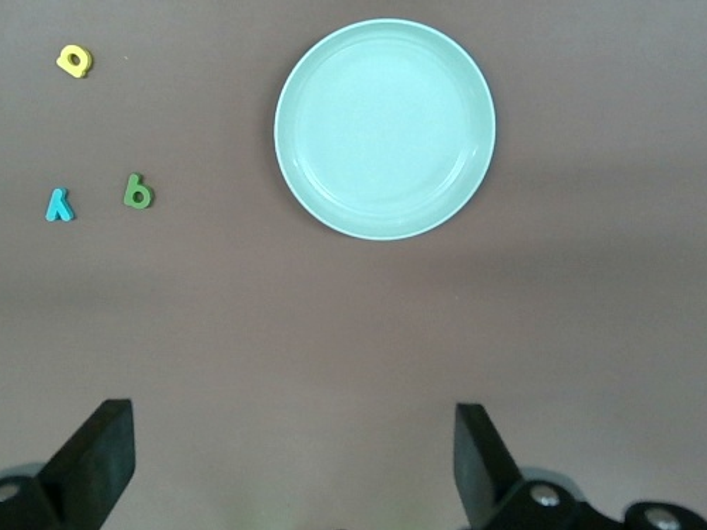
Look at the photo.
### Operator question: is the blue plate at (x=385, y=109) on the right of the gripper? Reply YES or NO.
YES.

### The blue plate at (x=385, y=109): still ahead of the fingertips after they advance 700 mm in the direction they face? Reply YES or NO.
NO.

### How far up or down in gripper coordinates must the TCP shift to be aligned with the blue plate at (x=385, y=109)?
118 mm up.

